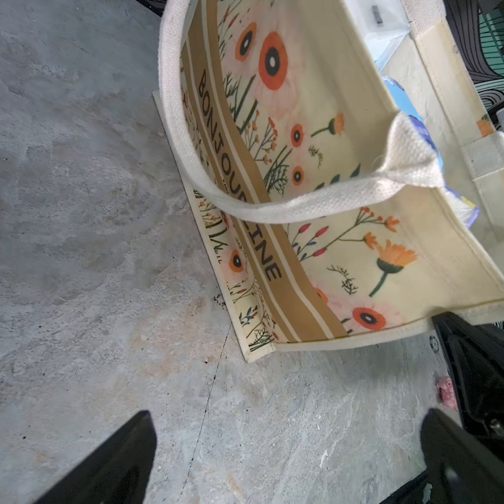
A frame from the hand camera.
Does the extended centerline of the gripper come within 2 cm of the canvas bag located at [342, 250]? Write 1 for yes and 0 for no. Answer: 0
Distance the end effector must still advance to draw even with the canvas bag? Tell me briefly. Answer: The canvas bag: 11.0 cm.
